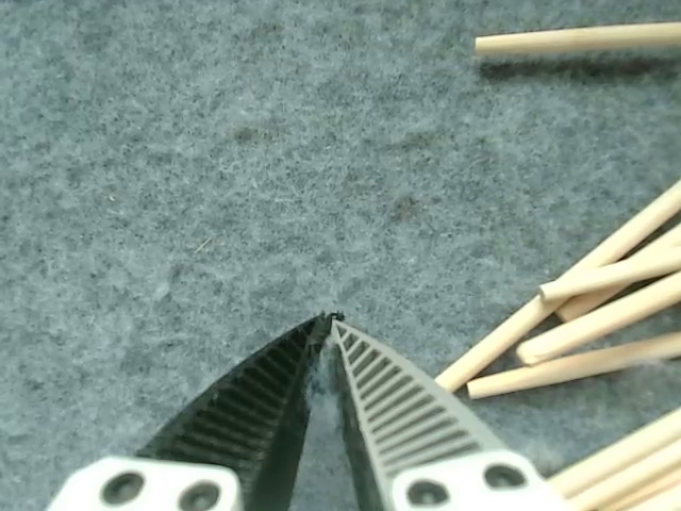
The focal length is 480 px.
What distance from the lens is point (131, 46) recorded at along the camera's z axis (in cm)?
14.6

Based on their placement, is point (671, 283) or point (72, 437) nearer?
point (671, 283)

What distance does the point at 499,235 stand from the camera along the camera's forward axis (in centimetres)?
12.7

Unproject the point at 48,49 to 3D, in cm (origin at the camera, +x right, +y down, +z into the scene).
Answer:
(-9.1, -6.4, 15.0)

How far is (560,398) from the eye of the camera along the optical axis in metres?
0.123

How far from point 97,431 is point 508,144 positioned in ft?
0.456

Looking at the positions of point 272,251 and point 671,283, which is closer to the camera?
point 671,283

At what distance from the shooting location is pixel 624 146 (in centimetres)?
12.5

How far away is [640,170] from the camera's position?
0.407 ft

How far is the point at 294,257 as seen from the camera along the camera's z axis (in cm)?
13.4

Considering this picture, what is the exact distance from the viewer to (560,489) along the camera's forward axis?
116 millimetres

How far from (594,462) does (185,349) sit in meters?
0.109

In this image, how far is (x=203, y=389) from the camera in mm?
134

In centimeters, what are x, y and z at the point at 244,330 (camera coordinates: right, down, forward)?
(-2.7, 2.1, 13.4)

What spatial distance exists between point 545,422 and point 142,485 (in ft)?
0.317

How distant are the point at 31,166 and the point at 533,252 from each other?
0.149 metres

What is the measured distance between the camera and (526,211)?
0.127 meters

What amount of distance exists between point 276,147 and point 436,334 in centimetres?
6.9

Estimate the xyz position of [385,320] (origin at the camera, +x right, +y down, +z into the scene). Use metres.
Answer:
(0.012, 0.018, 0.129)
